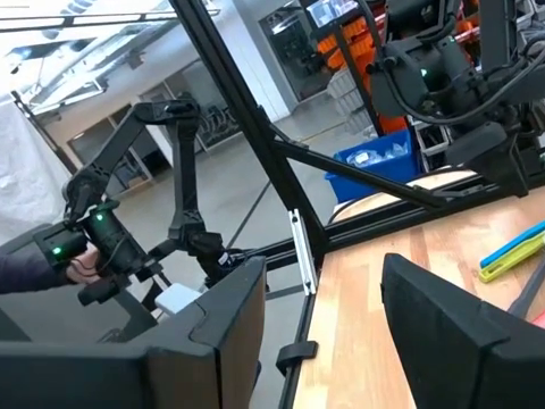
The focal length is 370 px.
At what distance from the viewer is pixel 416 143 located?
90.95 inches

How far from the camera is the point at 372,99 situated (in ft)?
1.320

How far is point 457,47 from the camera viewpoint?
393 mm

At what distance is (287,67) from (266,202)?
2.563 meters

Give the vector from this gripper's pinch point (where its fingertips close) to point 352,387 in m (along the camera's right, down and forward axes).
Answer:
(0.076, 0.188, 0.298)

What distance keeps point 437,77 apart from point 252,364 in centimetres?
38.9

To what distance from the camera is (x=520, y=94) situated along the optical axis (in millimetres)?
381

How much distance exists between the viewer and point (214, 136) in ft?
17.910

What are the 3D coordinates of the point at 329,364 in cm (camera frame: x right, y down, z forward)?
(7.2, 19.9, 45.3)

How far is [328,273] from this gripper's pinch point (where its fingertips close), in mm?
533

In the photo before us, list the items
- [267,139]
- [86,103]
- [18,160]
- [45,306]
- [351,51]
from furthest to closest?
[86,103] > [351,51] > [18,160] > [45,306] > [267,139]

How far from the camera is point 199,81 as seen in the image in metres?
5.174

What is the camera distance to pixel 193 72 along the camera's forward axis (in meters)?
5.132

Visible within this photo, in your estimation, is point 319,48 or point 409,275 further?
point 319,48

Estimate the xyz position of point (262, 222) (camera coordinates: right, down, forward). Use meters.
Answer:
(-0.083, 0.156, 3.261)

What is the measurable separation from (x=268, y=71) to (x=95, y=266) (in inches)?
198.49

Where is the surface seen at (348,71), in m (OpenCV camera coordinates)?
(0.522, -0.921, 2.508)

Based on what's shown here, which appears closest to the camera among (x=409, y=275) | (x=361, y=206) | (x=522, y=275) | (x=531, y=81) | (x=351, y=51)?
(x=409, y=275)

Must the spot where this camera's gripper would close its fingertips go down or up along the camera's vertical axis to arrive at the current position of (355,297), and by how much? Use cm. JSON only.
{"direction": "down", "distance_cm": 11.8}

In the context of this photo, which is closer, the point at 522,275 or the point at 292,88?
the point at 522,275

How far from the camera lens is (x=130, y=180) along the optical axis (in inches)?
199.95

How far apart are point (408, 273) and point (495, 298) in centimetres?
40.6

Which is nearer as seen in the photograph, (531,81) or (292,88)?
(531,81)

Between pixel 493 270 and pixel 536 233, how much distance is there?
0.070 metres

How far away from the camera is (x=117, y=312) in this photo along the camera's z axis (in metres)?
1.190

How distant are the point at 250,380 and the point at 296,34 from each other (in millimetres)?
5586

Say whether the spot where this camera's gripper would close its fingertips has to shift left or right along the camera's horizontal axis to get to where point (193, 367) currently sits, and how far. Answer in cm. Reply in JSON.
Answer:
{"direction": "left", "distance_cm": 2.5}
